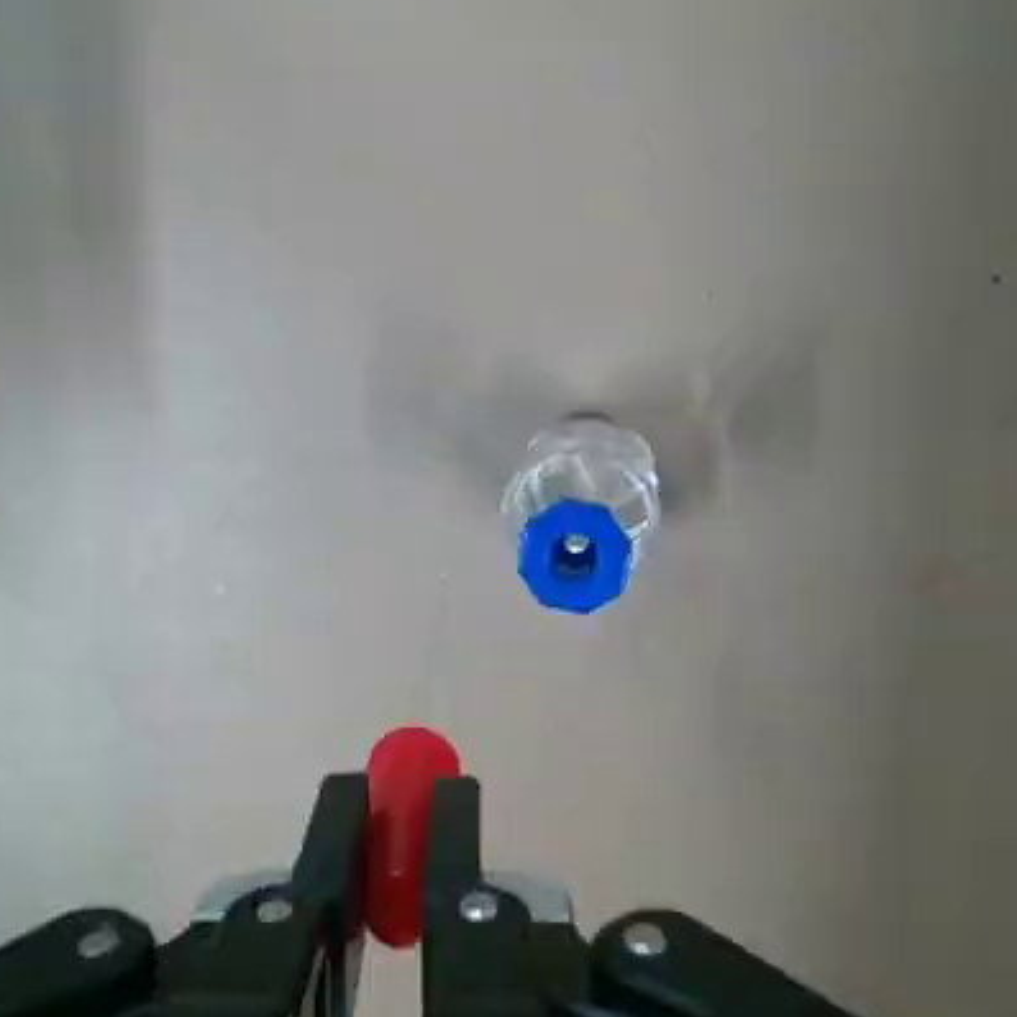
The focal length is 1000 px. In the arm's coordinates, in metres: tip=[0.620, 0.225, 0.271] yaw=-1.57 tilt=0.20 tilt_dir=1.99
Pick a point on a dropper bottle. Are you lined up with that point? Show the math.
Dropper bottle: pixel (577, 516)
Going straight down, the gripper lands at: (525, 555)
Gap right in the image ≈ 0.015 m
Gap up in the image ≈ 0.013 m
Image right, in the arm's axes = (cos(yaw), sin(yaw)) = (cos(-1.57), sin(-1.57)) = (0.001, -1.000)
Image up, in the arm's axes = (-sin(yaw), cos(yaw)) = (1.000, 0.001)
Move = gap right × image right + gap up × image up = 0.015 × (0.001, -1.000) + 0.013 × (1.000, 0.001) = (0.013, -0.015) m
New position = tip + move = (0.620, 0.225) + (0.013, -0.015) = (0.633, 0.210) m
Length of the move = √(0.013² + (-0.015)²) = 0.01985 m
Lined up (within 0.02 m)? 0.01985 < 0.02, so yes
